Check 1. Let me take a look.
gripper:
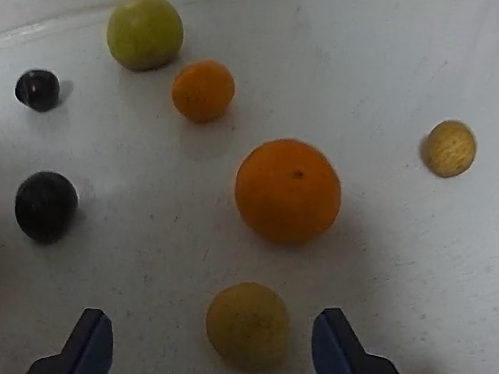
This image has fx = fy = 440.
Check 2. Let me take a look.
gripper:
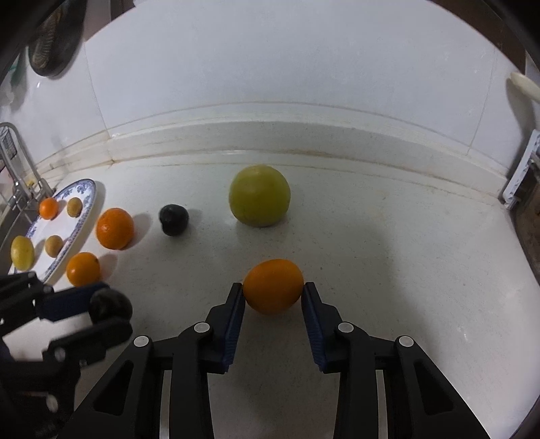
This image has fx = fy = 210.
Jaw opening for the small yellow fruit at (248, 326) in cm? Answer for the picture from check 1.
2.7 cm

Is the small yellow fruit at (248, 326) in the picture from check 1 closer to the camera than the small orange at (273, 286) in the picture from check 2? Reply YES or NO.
NO

